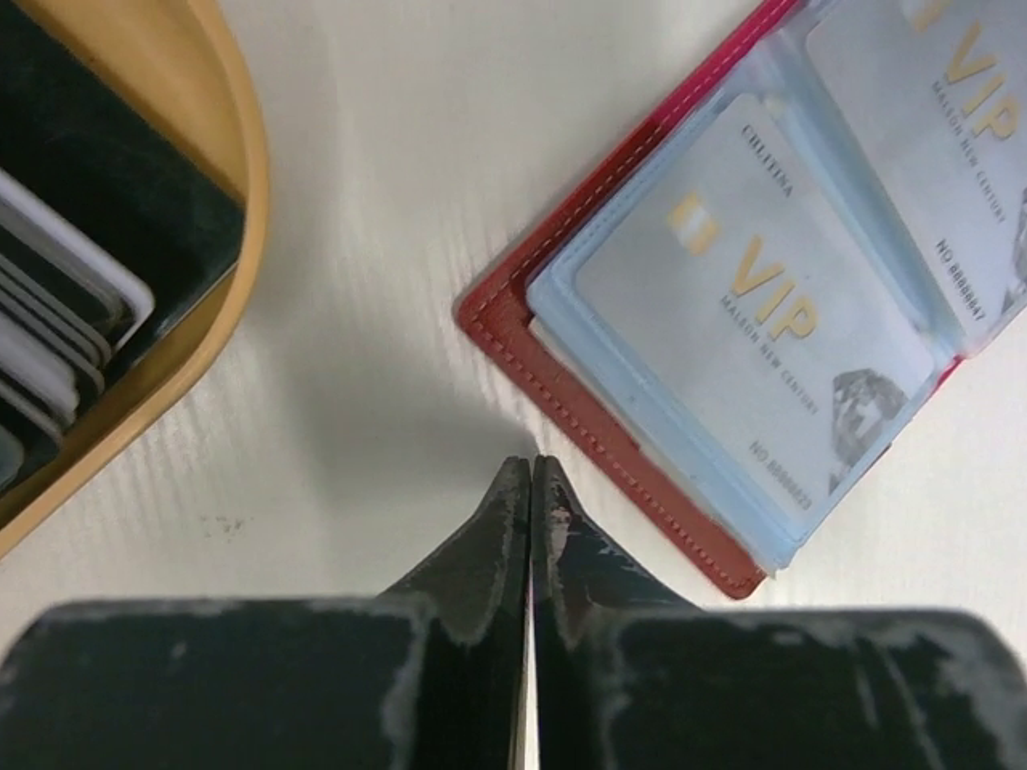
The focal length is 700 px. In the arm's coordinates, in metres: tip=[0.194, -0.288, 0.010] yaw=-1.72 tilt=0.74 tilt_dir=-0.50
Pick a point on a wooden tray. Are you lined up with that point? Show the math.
Wooden tray: pixel (158, 47)
Where the gripper would land, going straight down: (527, 469)
Offset right in the picture ~ -0.064 m
Offset up in the picture ~ 0.079 m
Picture right, in the arm's axes = (cos(yaw), sin(yaw)) = (cos(-1.72), sin(-1.72)) = (-0.149, -0.989)
Picture up, in the arm's axes = (-sin(yaw), cos(yaw)) = (0.989, -0.149)
Move = offset right * picture right + offset up * picture up = -0.064 * (-0.149, -0.989) + 0.079 * (0.989, -0.149) = (0.088, 0.052) m
Goal = tip + move = (0.194, -0.288) + (0.088, 0.052) = (0.282, -0.236) m
Length of the move = sqrt(0.088**2 + 0.052**2) = 0.102 m
Lined up (within 0.02 m)? 0.102 >= 0.02, so no
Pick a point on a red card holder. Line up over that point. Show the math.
Red card holder: pixel (493, 313)
Where the gripper would land, going straight down: (527, 469)
Offset right in the picture ~ -0.008 m
Offset up in the picture ~ 0.034 m
Picture right, in the arm's axes = (cos(yaw), sin(yaw)) = (cos(-1.72), sin(-1.72)) = (-0.149, -0.989)
Picture up, in the arm's axes = (-sin(yaw), cos(yaw)) = (0.989, -0.149)
Move = offset right * picture right + offset up * picture up = -0.008 * (-0.149, -0.989) + 0.034 * (0.989, -0.149) = (0.035, 0.003) m
Goal = tip + move = (0.194, -0.288) + (0.035, 0.003) = (0.229, -0.285) m
Length of the move = sqrt(0.035**2 + 0.003**2) = 0.035 m
Lined up before moving (within 0.02 m)? 0.035 >= 0.02, so no
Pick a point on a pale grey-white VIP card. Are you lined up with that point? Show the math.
Pale grey-white VIP card: pixel (957, 76)
Where the gripper would land, going straight down: (527, 469)
Offset right in the picture ~ 0.095 m
Offset up in the picture ~ 0.084 m
Picture right, in the arm's axes = (cos(yaw), sin(yaw)) = (cos(-1.72), sin(-1.72)) = (-0.149, -0.989)
Picture up, in the arm's axes = (-sin(yaw), cos(yaw)) = (0.989, -0.149)
Move = offset right * picture right + offset up * picture up = 0.095 * (-0.149, -0.989) + 0.084 * (0.989, -0.149) = (0.069, -0.106) m
Goal = tip + move = (0.194, -0.288) + (0.069, -0.106) = (0.263, -0.394) m
Length of the move = sqrt(0.069**2 + (-0.106)**2) = 0.126 m
Lined up (within 0.02 m)? 0.126 >= 0.02, so no
